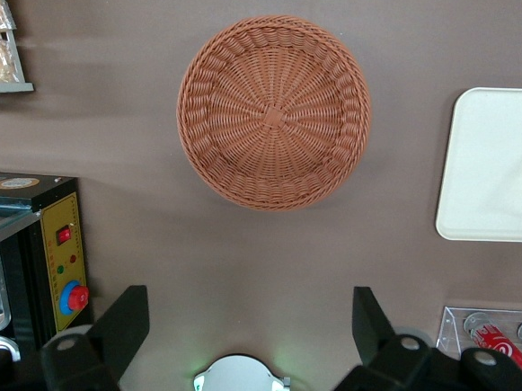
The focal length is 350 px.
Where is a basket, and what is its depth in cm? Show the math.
Position in the image: (273, 105)
Edges: (177, 113), (370, 113)
Apparent size = 370 - 177 = 193 px
Actual size ≈ 28.9 cm
Distance from the camera = focal length * actual size / apparent size = 350 * 28.9 / 193 = 52.4 cm
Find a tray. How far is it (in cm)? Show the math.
Position in the image: (501, 125)
Edges: (499, 240), (504, 89)
Apparent size = sqrt((504 - 499)^2 + (240 - 89)^2) = 151 px
Actual size ≈ 26.6 cm
Distance from the camera = focal length * actual size / apparent size = 350 * 26.6 / 151 = 61.7 cm
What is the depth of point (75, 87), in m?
0.576
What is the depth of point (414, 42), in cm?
54.1
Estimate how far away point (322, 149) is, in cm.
57.7
